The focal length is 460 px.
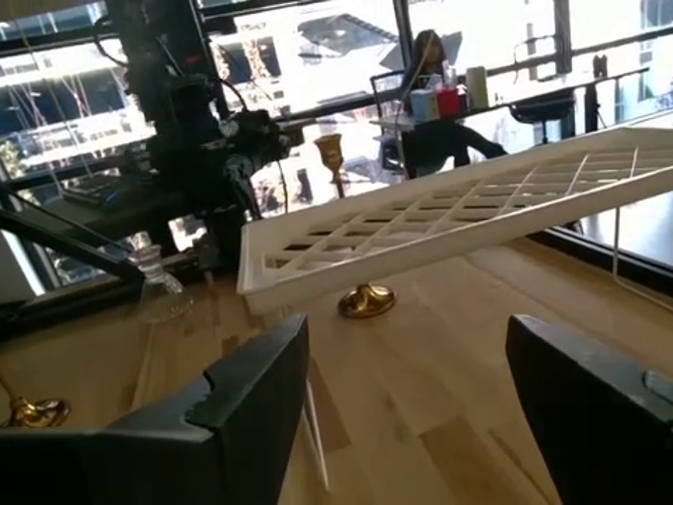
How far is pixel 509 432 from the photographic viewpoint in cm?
30.4

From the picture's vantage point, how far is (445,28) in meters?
3.634

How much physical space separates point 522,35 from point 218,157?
404.9 cm

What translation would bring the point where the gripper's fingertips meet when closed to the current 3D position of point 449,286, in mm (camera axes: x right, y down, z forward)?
(111, 21, 408)

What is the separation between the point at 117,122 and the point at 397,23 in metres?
2.203

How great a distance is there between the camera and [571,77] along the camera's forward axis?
2739 millimetres

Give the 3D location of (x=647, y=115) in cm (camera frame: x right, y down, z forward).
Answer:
(303.3, -133.7, 418.5)

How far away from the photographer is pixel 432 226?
0.920 ft

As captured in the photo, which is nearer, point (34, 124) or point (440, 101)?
point (440, 101)

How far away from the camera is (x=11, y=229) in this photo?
64.8cm

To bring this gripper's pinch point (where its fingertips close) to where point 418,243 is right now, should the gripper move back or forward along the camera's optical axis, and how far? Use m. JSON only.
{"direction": "forward", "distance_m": 0.130}

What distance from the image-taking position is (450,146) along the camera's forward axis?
272.1 cm

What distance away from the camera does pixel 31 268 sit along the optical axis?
3016 mm

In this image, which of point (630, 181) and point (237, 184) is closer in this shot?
point (630, 181)

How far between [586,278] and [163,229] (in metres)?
1.021

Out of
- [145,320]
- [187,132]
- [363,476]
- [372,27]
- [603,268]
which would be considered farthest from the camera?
[372,27]

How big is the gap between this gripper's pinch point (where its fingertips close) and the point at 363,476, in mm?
235

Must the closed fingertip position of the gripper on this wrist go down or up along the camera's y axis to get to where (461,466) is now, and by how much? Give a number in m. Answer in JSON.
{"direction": "down", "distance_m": 0.121}

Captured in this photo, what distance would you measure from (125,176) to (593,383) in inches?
56.68

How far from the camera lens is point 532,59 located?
3.871 metres

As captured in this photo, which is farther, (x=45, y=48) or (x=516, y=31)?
(x=516, y=31)

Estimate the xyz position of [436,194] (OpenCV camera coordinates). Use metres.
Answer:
(0.077, -0.045, 0.344)

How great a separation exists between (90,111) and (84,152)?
0.900ft

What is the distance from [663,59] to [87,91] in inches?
195.97

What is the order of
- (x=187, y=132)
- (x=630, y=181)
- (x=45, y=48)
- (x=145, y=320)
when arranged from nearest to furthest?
(x=630, y=181)
(x=187, y=132)
(x=145, y=320)
(x=45, y=48)

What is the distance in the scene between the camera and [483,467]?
0.932ft

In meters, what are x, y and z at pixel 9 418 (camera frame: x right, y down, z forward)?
(-0.314, 0.160, 0.463)
